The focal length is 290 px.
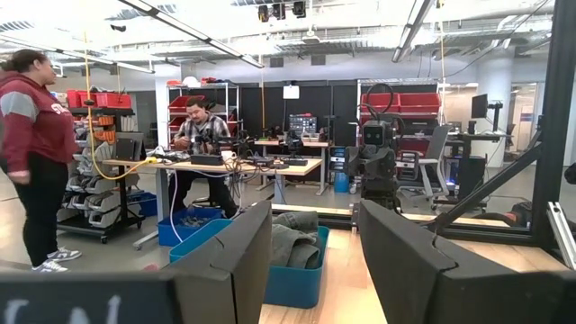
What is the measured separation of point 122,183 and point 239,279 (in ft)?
10.56

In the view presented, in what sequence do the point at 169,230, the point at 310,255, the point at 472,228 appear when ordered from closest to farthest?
the point at 310,255 < the point at 472,228 < the point at 169,230

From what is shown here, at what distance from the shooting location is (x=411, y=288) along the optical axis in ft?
0.23

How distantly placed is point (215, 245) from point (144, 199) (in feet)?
11.66

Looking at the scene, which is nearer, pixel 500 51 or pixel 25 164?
pixel 25 164

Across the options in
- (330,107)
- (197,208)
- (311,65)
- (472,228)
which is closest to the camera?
(472,228)

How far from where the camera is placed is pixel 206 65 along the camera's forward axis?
5.18m

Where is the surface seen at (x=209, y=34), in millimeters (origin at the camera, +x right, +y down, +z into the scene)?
(-1230, -1976, 4399)

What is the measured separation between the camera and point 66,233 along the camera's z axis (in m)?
2.87

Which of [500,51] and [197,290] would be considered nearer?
[197,290]

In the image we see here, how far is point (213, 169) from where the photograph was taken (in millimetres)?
2231

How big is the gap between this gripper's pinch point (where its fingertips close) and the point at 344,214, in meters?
0.74

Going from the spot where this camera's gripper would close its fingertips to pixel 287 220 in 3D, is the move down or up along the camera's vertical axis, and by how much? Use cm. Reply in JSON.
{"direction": "down", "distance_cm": 8.3}

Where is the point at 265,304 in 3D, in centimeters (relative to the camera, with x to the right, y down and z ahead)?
(-3.8, 21.2, 44.1)

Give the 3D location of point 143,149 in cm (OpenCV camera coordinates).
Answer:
(-131.5, -13.5, 259.9)

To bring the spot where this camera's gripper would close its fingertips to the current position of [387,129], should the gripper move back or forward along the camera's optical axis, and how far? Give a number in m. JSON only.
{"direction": "forward", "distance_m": 0.489}

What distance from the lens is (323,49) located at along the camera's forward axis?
4.78 meters

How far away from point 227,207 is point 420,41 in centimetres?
381.6

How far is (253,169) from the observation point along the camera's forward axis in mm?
2121

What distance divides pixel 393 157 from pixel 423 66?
474.1cm

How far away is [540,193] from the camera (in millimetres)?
651

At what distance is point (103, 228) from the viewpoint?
2.69 m

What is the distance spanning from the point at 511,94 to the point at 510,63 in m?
0.49

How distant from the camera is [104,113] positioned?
102.21 inches

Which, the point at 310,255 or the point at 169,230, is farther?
the point at 169,230

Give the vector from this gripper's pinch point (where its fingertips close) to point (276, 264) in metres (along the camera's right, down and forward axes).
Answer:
(-0.030, 0.128, 0.321)

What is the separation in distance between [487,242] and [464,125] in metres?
3.72
